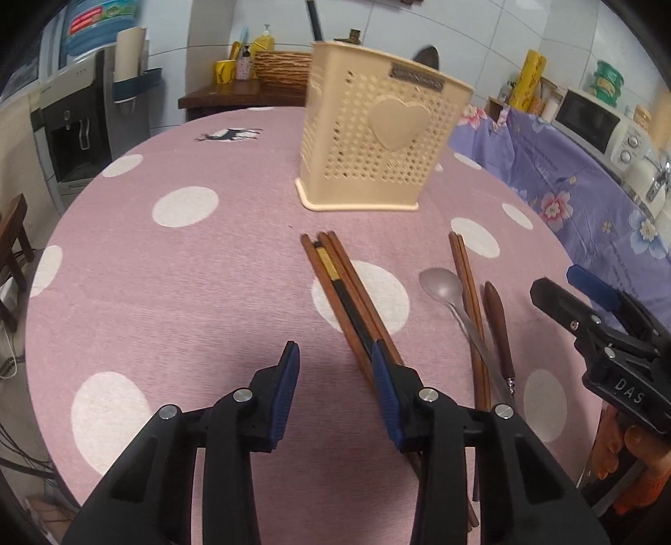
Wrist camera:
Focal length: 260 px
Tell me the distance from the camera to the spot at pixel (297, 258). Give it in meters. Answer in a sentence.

The distance from the camera to the spot at pixel (297, 258) is 0.194 metres.

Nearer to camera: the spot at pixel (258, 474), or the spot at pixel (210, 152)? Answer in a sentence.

Of the spot at pixel (258, 474) and the spot at pixel (210, 152), the camera is closer to the spot at pixel (258, 474).

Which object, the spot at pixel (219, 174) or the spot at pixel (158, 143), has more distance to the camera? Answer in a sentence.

Measured from the camera, the farther of the spot at pixel (219, 174) and the spot at pixel (158, 143) is the spot at pixel (158, 143).

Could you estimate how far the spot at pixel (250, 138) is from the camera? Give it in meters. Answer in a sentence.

In camera coordinates, the spot at pixel (250, 138) has a depth of 0.333 metres.

